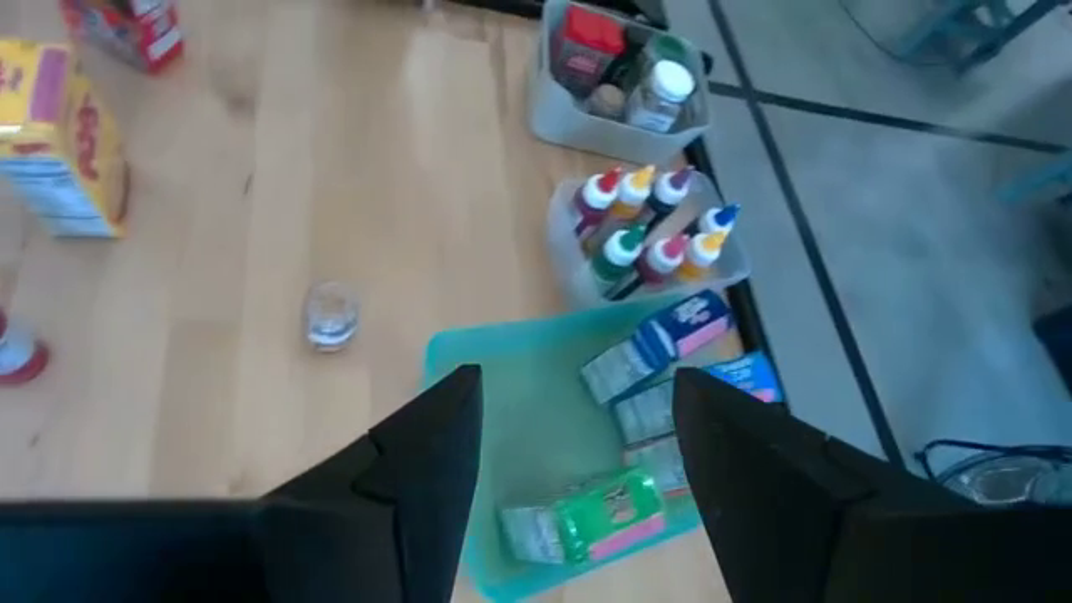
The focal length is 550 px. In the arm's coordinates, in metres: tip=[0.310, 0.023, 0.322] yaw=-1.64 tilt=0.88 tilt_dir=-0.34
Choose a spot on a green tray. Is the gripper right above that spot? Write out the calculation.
Green tray: pixel (553, 441)
Going straight down, the gripper lands at: (401, 525)
Error right in the image ≈ 0.119 m
Error up in the image ≈ 0.070 m
Image right, in the arm's axes = (cos(yaw), sin(yaw)) = (cos(-1.64), sin(-1.64)) = (-0.069, -0.998)
Image up, in the arm's axes = (-sin(yaw), cos(yaw)) = (0.998, -0.069)
Move = error right · image right + error up · image up = 0.119 · (-0.069, -0.998) + 0.070 · (0.998, -0.069) = (0.062, -0.124) m
Target = tip + move = (0.310, 0.023) + (0.062, -0.124) = (0.372, -0.101) m
Length of the move = √(0.062² + (-0.124)²) = 0.139 m
Lined up (within 0.02 m)? 0.139 ≥ 0.02, so no
